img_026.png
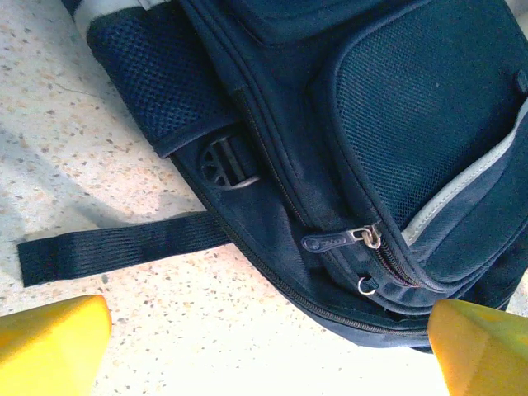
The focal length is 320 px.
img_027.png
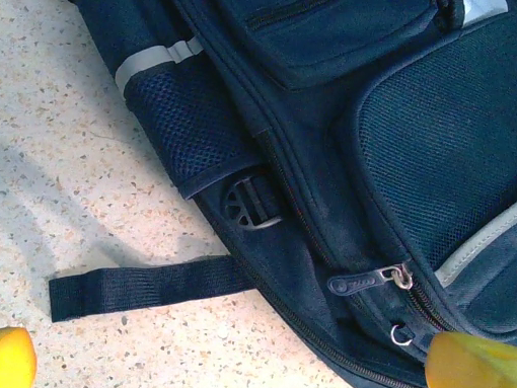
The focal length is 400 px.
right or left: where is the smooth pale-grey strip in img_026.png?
Right.

